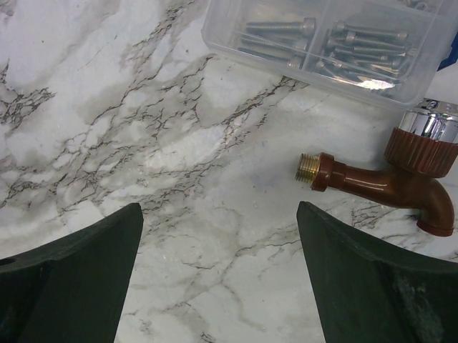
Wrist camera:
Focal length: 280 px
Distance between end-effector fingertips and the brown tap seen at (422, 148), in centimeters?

12.2 cm

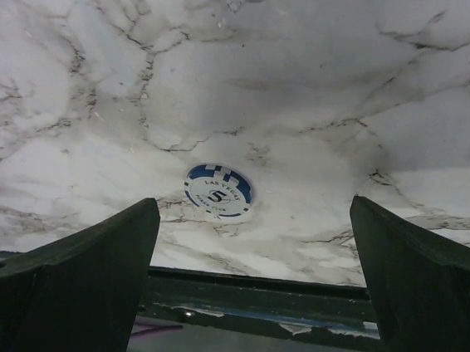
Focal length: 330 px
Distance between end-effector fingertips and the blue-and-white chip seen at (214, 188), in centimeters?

4.2 cm

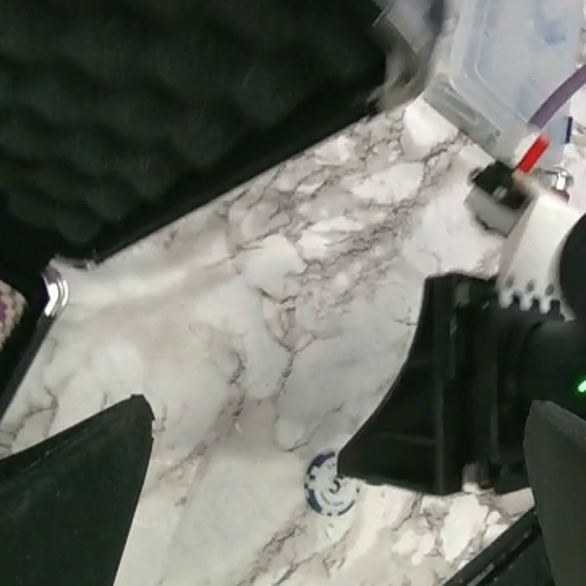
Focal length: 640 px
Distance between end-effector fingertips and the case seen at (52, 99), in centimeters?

12.8 cm

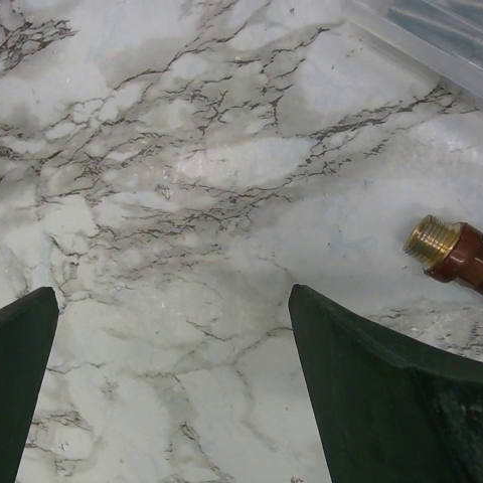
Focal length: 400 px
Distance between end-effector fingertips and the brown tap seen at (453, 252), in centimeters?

11.8 cm

